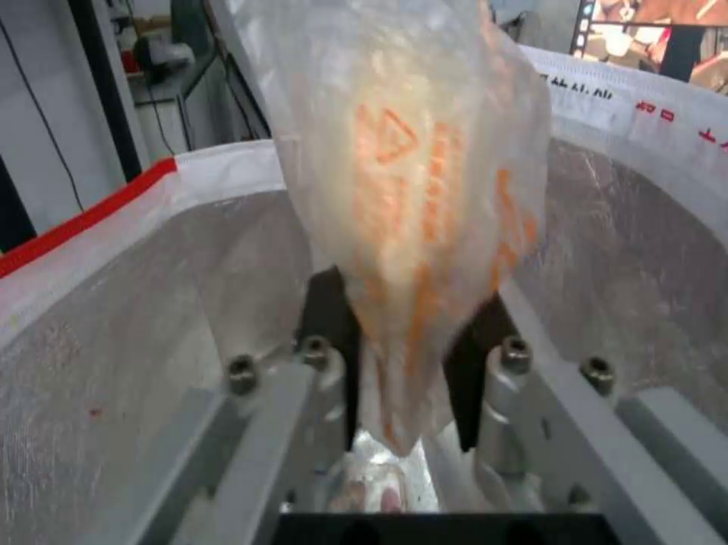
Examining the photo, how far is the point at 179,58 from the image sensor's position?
177.8 cm

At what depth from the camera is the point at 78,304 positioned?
0.19 meters

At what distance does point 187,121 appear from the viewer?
1.61 meters

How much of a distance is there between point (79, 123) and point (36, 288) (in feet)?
3.64

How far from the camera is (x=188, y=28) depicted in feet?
6.58

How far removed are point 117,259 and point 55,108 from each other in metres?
1.02

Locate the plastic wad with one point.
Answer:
(408,158)

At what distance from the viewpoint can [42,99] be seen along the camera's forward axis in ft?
2.92

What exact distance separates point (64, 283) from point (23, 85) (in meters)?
0.95

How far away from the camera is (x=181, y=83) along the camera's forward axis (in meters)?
1.64

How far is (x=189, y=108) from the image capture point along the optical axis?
163.9cm

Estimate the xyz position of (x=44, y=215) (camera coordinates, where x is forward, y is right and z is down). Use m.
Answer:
(0.843, -0.733, -0.098)

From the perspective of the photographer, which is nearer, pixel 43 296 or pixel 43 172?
pixel 43 296

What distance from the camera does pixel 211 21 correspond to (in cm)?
220.2

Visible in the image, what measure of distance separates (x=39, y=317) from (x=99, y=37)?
113.1 centimetres

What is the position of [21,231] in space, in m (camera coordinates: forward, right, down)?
(0.665, -0.619, -0.056)
